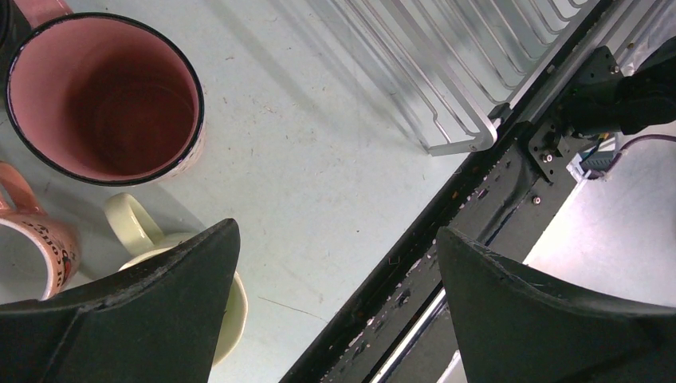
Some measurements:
To come at the pale lilac round cup at [104, 99] from its side facing away from the gripper, should you approach it from its left or right, in the camera's view?
1. left
2. right
1
If this image were rotated 180 degrees, which side of the pale yellow mug at [142, 237] would the gripper be on, right or left?
1. left
2. right
1
Would a line sliding down from the top of the photo reach the pale yellow mug at [142, 237] before the pale lilac round cup at [104, 99]?
1. no
2. yes
1
